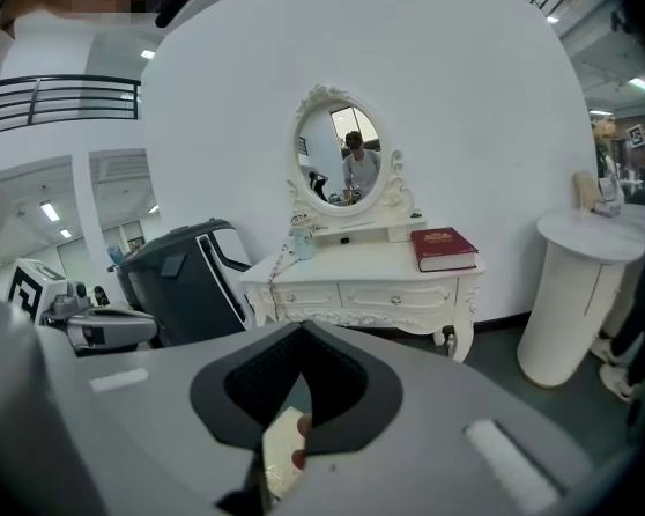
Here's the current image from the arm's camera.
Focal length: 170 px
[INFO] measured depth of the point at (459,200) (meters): 0.702
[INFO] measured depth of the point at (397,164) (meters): 0.735
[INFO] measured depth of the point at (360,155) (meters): 0.799
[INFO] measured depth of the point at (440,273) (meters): 0.475
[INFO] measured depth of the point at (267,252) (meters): 1.172
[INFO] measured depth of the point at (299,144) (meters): 0.850
